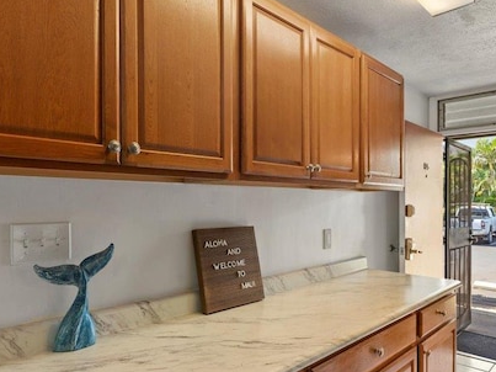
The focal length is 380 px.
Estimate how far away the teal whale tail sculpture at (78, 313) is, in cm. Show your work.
Opposite edges: (113, 244), (52, 351)
Physical span ≈ 38.8 cm
Span in pixels = √((113 - 52)² + (351 - 244)²) = 123 px
Depth = focal length × physical span / span in pixels = 380 × 38.8 / 123 = 119.9 cm
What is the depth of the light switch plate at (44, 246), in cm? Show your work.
Opposite edges: (9, 244), (71, 242)
Physical span ≈ 20.0 cm
Span in pixels = √((71 - 9)² + (244 - 242)²) = 62 px
Depth = focal length × physical span / span in pixels = 380 × 20.0 / 62 = 122.6 cm
